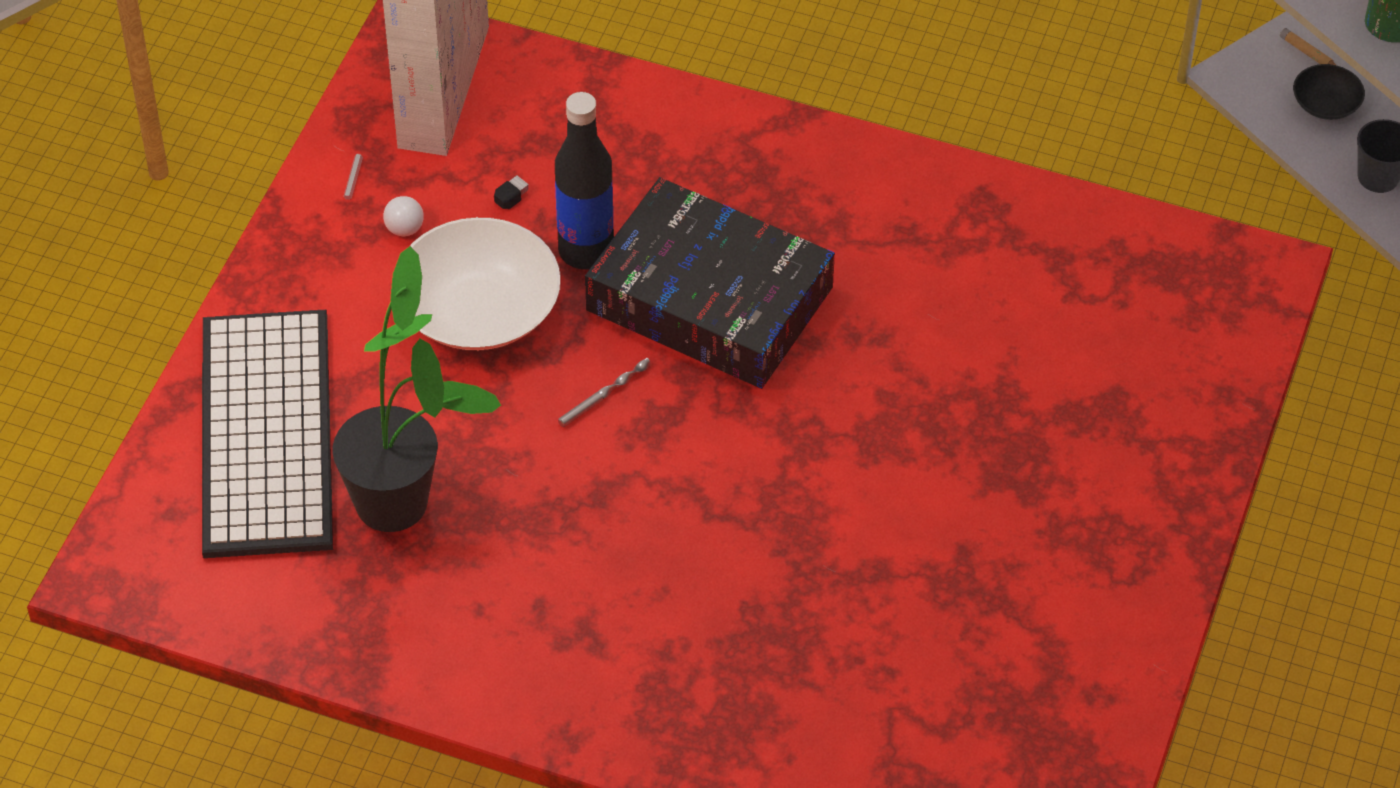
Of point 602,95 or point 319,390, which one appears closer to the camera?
point 319,390

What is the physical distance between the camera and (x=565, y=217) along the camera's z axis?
3667 millimetres

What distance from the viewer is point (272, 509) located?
3.513 meters

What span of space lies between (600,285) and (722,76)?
1.507m

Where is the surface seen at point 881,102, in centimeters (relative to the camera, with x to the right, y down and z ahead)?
(26.3, -42.3, 507.1)

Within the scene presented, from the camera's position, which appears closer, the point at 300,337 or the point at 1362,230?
the point at 300,337

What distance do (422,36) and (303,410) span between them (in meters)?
0.417

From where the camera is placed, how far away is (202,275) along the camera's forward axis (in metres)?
4.872

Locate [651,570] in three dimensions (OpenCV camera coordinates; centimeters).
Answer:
(-4.8, 17.6, 349.1)

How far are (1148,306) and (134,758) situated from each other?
148.4 centimetres

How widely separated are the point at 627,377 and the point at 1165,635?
2.030 ft

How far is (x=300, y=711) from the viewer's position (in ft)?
14.575

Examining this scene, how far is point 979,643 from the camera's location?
11.284ft

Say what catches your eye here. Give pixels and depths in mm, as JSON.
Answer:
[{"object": "ball", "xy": [403, 216], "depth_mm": 3719}, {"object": "bowl", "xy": [484, 282], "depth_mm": 3708}]

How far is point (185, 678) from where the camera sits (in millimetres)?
4472

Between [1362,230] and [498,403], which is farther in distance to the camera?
[1362,230]

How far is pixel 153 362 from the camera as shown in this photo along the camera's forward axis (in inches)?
188.17

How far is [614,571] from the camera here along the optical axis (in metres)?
3.490
